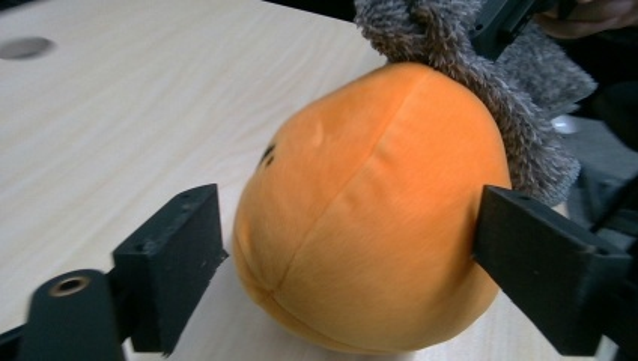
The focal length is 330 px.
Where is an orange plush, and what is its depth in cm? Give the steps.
Pixel: (357, 268)
Edges: (245, 190), (475, 219)
Apparent span = √((475 − 245)² + (219 − 190)²) = 232 px
Actual span ≈ 7.1 cm
Distance = focal length × actual span ÷ apparent span = 330 × 7.1 ÷ 232 = 10.1 cm
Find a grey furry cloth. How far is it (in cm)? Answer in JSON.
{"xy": [537, 66], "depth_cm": 16.6}
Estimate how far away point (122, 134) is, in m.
0.258
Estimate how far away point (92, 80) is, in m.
0.302
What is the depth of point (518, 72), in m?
0.165
